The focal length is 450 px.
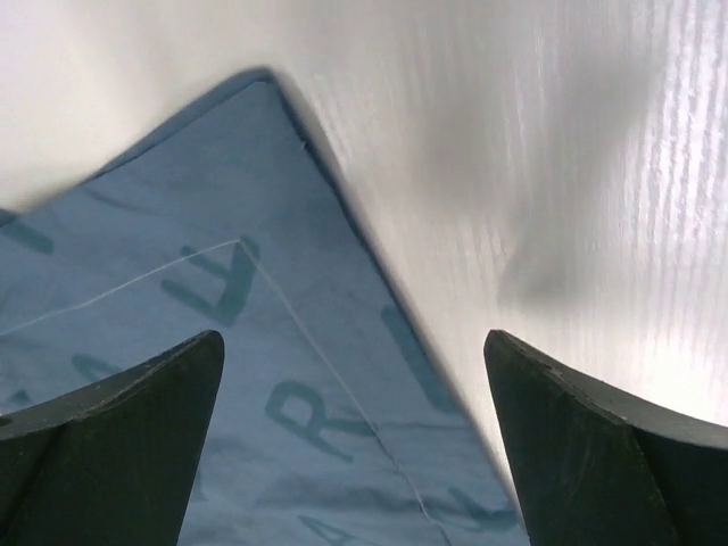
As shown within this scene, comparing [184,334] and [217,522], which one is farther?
[217,522]

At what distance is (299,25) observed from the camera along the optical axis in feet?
0.428

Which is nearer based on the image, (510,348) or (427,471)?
(510,348)

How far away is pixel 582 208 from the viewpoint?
132mm

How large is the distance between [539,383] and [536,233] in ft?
0.177

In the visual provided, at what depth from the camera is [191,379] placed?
4.75 inches

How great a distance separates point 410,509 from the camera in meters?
0.255

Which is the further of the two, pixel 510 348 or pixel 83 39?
pixel 83 39

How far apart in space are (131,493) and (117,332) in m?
0.185

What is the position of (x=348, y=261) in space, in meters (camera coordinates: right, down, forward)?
(-0.006, -0.006, 0.170)

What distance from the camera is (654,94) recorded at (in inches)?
4.37

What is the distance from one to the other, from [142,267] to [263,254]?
7.0 cm

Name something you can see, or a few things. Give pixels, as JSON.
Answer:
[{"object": "mat", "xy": [231, 340]}]

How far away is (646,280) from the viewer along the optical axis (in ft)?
0.450

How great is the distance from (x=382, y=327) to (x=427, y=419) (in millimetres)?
55

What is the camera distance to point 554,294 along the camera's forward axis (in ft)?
0.493

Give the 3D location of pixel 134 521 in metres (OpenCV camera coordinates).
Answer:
(-0.047, 0.051, 0.091)

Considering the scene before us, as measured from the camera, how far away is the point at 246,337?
216 mm
